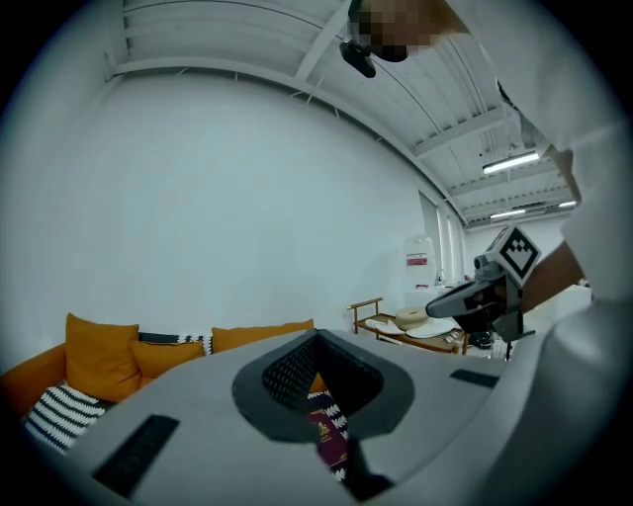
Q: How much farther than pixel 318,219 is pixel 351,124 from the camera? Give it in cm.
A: around 44.5 centimetres
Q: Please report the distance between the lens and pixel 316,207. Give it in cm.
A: around 110.9 centimetres
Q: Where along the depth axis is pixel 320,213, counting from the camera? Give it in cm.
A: around 111.8 centimetres
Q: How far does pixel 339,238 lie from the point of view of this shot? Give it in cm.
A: around 117.8 centimetres
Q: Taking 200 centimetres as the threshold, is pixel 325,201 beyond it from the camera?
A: no
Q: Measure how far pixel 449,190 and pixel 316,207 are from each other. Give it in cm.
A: around 426.5 centimetres
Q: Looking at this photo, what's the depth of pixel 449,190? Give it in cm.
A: around 304.5 centimetres
